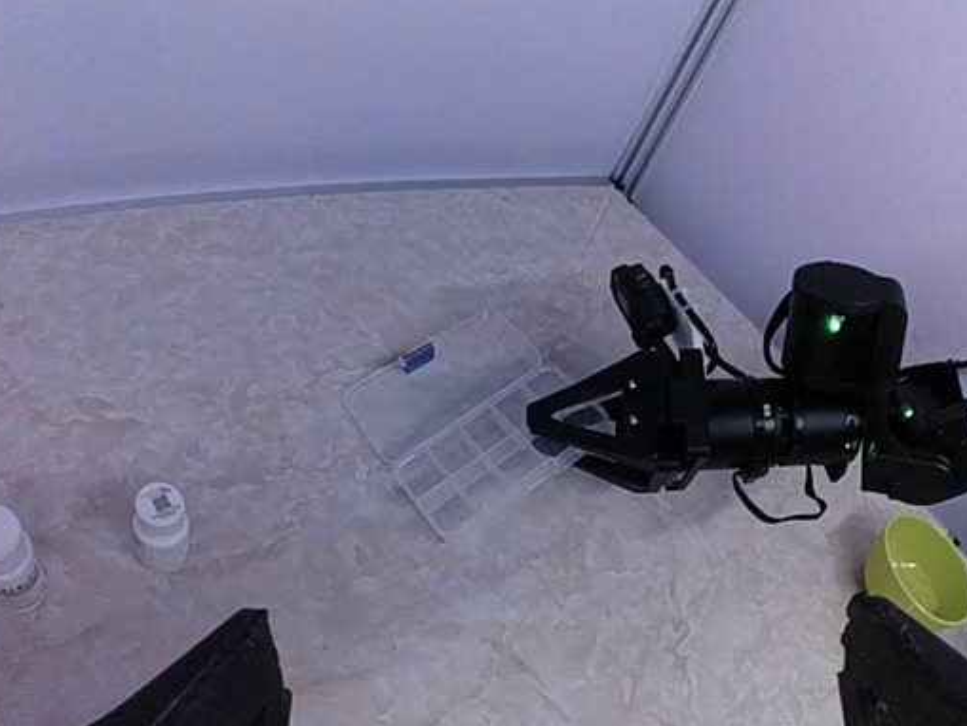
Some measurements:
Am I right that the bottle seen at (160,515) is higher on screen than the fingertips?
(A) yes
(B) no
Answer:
(A) yes
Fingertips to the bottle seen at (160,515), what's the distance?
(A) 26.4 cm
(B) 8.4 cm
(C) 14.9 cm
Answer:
(A) 26.4 cm
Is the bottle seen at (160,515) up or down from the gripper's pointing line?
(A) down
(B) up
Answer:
(A) down
